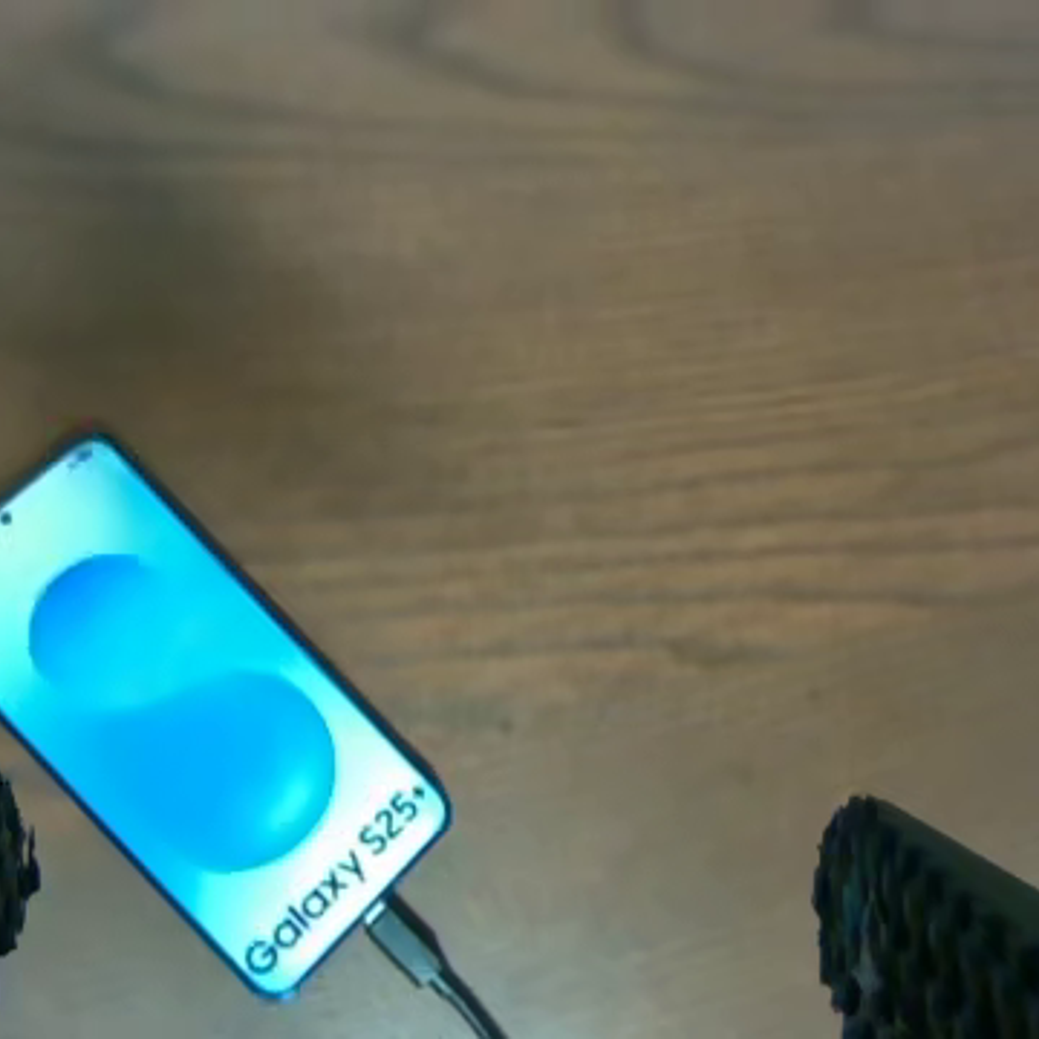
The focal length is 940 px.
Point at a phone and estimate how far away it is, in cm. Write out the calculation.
Position in the image: (85, 607)
Opposite edges: (78, 804), (283, 612)
Size in the image = √((283 - 78)² + (804 - 612)²) = 281 px
Real size ≈ 7.7 cm
Depth = focal length × real size / size in the image = 940 × 7.7 / 281 = 25.8 cm
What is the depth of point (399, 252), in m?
0.33
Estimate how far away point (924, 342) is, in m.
0.36
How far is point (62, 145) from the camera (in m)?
0.31
